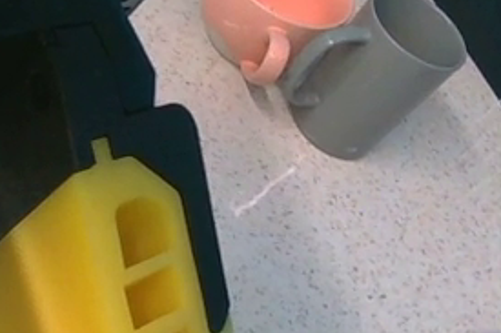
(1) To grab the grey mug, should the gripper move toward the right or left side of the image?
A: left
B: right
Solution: B: right
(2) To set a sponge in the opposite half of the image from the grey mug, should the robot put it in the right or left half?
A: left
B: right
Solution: A: left
